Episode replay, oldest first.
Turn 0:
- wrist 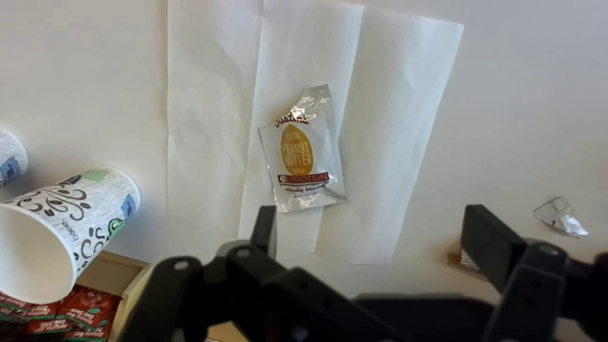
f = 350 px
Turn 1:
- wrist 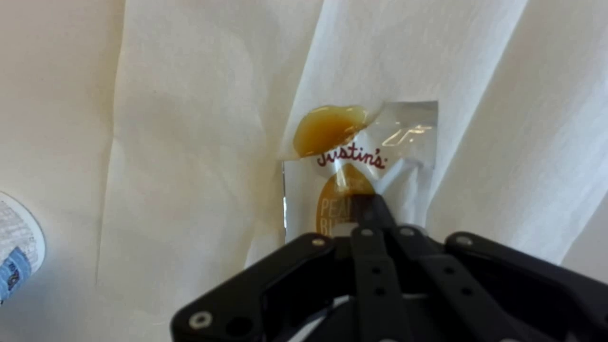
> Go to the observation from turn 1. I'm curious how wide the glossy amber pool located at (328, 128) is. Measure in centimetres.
about 2.0 centimetres
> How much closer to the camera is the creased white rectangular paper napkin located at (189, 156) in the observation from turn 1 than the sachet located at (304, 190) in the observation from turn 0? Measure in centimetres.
15.6 centimetres
